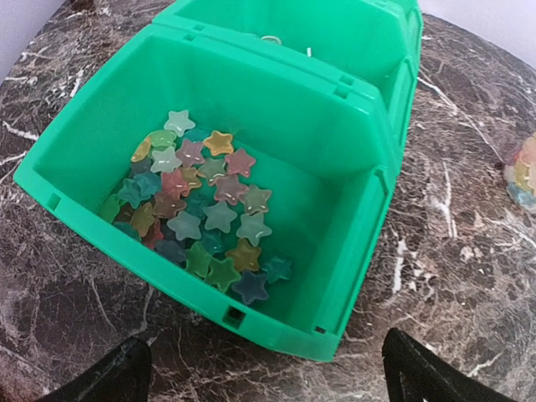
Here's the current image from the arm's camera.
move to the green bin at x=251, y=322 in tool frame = Left by 0.6cm, up by 1.1cm, forward by 0.6cm
